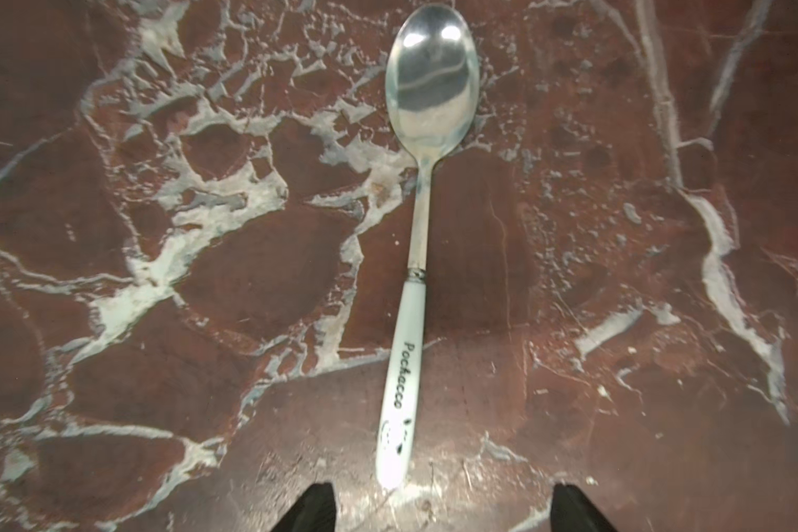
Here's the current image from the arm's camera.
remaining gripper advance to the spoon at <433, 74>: 9 cm
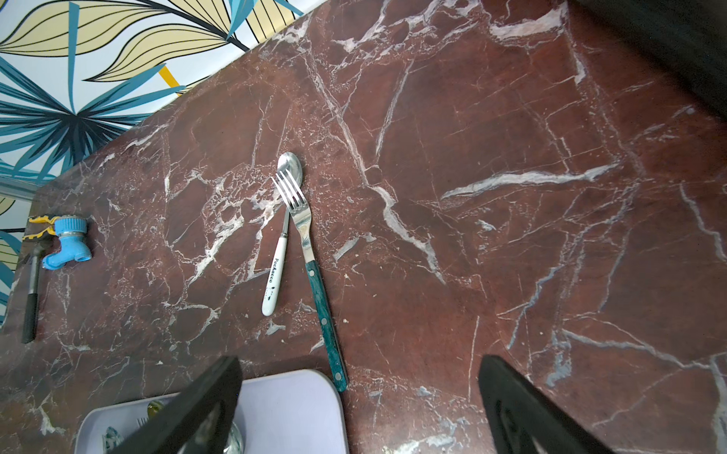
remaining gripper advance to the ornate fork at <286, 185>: 22 cm
